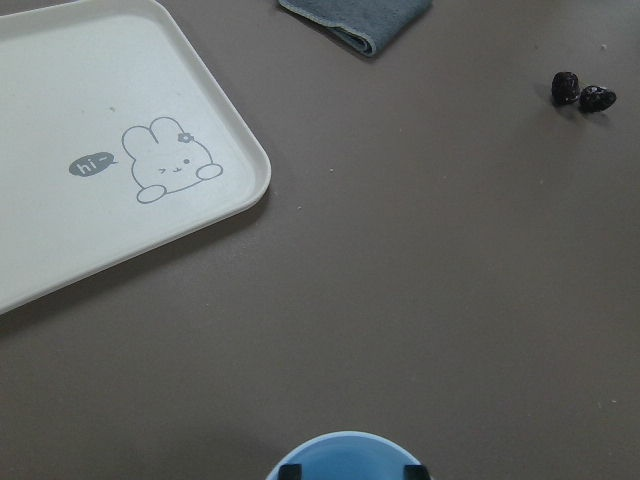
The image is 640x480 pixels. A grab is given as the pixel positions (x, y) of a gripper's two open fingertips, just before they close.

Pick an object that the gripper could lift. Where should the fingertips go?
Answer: [[539, 65], [580, 124]]

